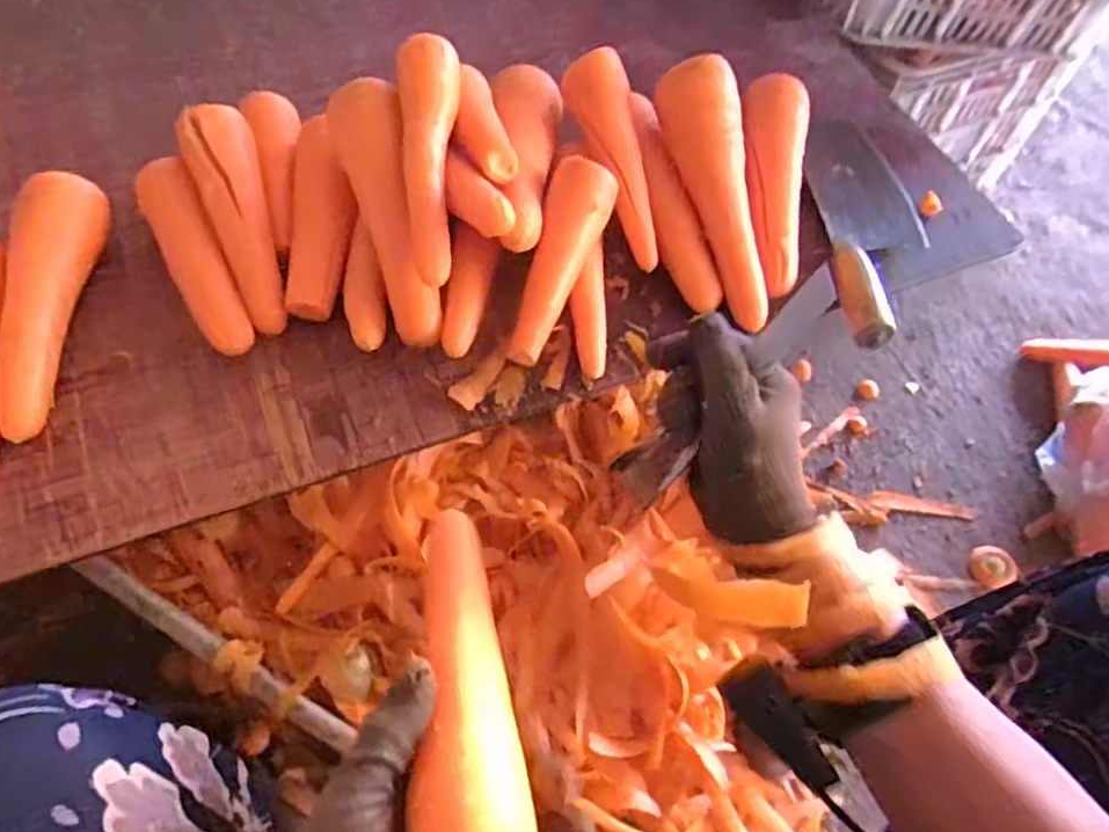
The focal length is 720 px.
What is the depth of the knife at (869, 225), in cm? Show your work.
Opposite edges: (827, 119), (885, 343)
True size parallel to the image plane ≈ 19.4 cm
Size in pixels = √((885 - 827)² + (343 - 119)²) = 231 px
Depth = focal length × true size / size in pixels = 720 × 19.4 / 231 = 60.5 cm
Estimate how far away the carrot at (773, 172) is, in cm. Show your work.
Opposite edges: (776, 73), (776, 300)
True size parallel to the image plane ≈ 18.7 cm
Size in pixels = 300 - 73 = 227 px
Depth = focal length × true size / size in pixels = 720 × 18.7 / 227 = 59.3 cm
